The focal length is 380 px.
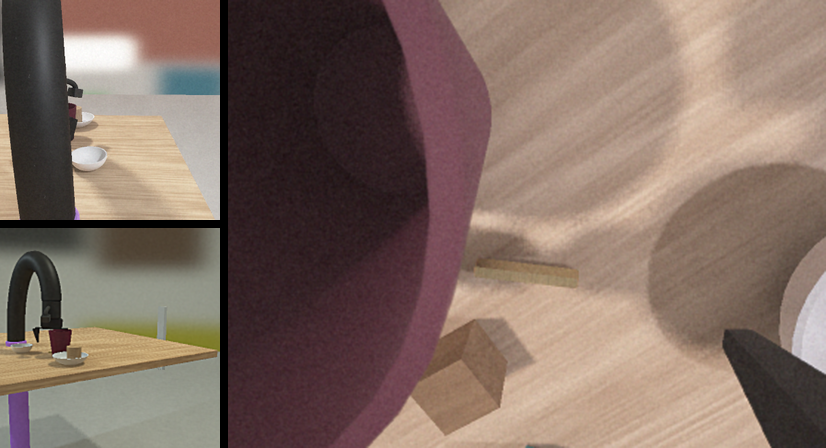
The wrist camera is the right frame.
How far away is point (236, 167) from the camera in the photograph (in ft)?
0.326

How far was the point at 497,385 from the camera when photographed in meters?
0.143

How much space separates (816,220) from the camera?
0.130 metres

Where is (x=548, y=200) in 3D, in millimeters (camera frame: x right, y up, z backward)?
(8, 9, -134)

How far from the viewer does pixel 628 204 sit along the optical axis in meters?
0.133

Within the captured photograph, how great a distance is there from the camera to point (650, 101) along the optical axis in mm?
120

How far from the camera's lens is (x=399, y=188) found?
132 mm

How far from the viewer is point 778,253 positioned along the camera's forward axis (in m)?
0.135

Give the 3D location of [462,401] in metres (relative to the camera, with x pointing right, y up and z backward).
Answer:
(-0.021, -0.060, -0.136)

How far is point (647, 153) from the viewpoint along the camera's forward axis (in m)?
0.126

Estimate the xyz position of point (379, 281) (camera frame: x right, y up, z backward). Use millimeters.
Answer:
(-30, -11, -81)

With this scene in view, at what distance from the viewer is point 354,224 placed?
112 mm
